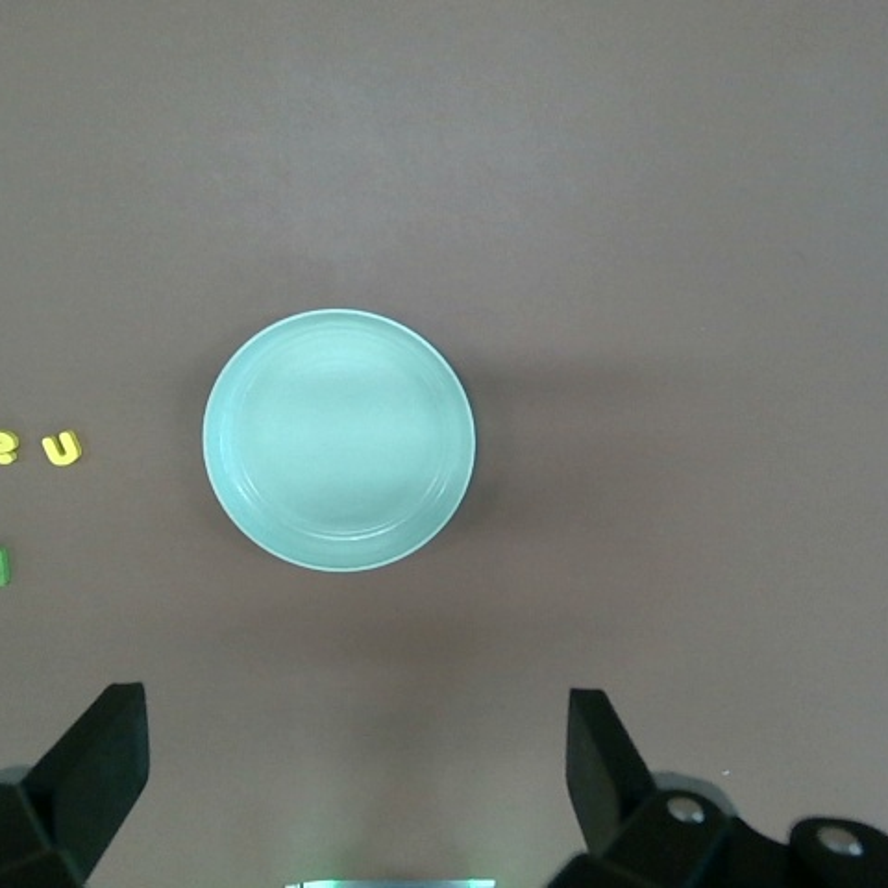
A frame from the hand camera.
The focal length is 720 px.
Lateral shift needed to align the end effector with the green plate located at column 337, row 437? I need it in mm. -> 42 millimetres left
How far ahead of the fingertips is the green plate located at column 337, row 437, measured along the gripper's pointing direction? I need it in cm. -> 38.6 centimetres
